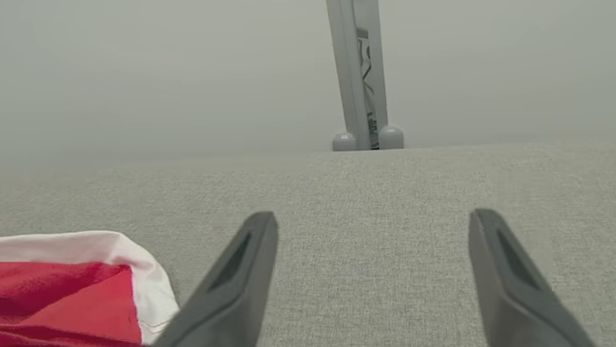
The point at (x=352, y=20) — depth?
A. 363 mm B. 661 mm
B. 661 mm
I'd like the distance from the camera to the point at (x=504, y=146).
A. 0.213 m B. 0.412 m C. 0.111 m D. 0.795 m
B. 0.412 m
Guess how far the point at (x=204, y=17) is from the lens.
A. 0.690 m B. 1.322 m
A. 0.690 m
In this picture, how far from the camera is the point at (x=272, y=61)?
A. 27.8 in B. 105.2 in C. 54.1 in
A. 27.8 in
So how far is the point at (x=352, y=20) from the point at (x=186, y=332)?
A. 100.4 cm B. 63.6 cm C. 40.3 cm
B. 63.6 cm
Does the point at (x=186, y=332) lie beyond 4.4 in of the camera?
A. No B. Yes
A. No
